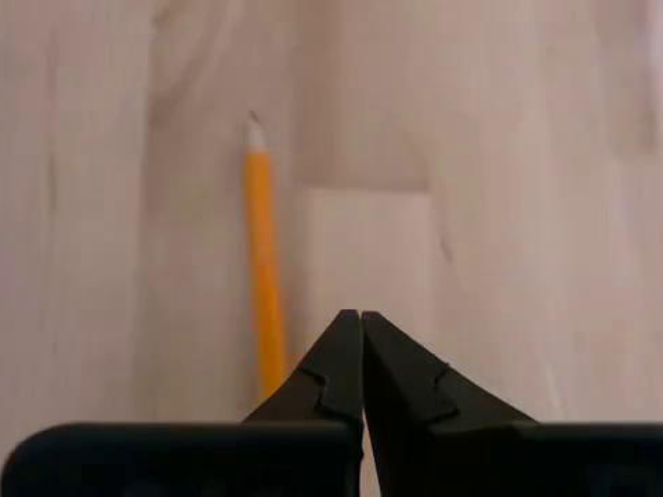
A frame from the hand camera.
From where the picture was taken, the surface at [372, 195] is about 0.147 m away.
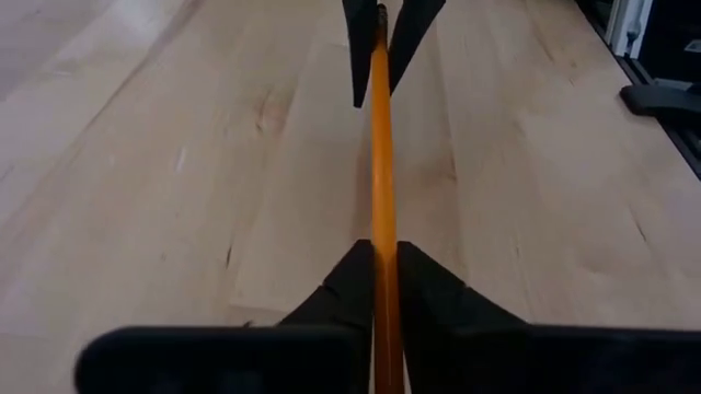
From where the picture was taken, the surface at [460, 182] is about 0.176 m away.
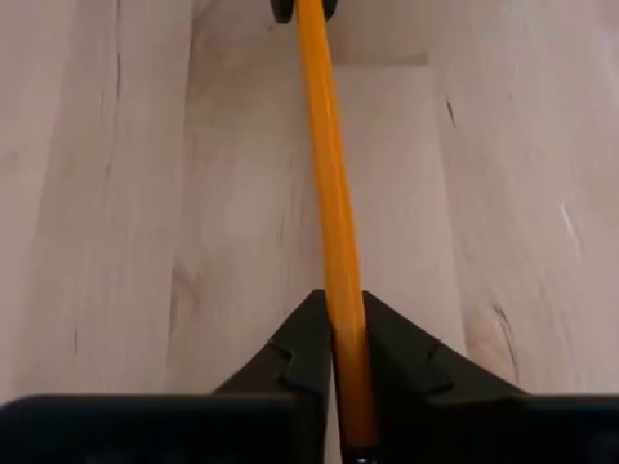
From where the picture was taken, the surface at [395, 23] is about 0.167 m away.
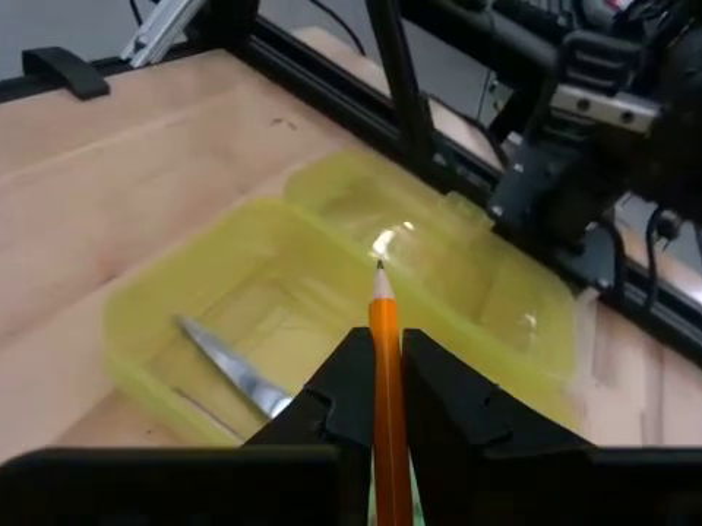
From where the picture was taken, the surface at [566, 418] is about 0.307 m away.
